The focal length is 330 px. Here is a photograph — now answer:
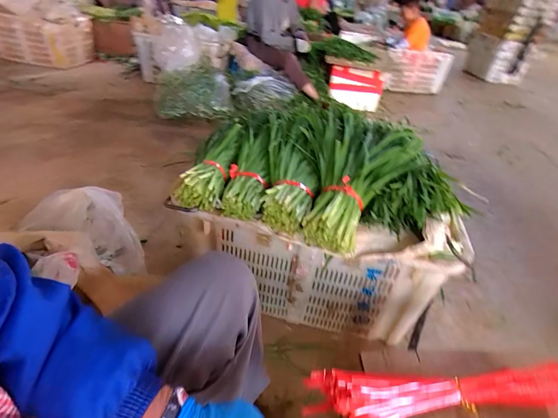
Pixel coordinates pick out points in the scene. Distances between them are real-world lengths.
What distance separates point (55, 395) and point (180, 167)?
123.4 centimetres

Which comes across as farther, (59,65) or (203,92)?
(59,65)

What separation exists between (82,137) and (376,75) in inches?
70.93

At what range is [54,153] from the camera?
160.2cm

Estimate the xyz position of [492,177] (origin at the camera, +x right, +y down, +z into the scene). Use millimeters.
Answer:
(1050, -155, 1610)

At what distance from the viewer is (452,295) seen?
107.6 cm

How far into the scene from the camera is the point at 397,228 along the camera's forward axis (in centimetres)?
66.1

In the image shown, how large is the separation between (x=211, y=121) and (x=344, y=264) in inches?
57.42

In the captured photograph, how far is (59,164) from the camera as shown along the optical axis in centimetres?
156.3

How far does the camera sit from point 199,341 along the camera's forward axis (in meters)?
0.41

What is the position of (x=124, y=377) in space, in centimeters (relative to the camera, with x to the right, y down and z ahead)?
(-13.7, 14.9, 28.8)

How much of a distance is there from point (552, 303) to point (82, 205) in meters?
1.47

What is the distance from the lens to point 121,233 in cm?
96.8

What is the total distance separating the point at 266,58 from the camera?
7.721 ft

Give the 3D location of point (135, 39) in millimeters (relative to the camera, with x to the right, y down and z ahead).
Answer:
(-987, -1159, 2240)

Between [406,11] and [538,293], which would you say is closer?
[538,293]

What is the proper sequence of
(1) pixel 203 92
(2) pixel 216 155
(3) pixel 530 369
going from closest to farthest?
(3) pixel 530 369 < (2) pixel 216 155 < (1) pixel 203 92

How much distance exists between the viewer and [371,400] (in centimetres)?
45.0

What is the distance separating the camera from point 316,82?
2354 millimetres

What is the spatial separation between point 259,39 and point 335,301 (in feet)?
6.59

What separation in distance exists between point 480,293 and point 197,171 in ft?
3.16

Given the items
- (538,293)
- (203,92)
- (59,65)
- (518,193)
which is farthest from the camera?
(59,65)

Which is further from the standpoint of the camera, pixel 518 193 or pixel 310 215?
pixel 518 193
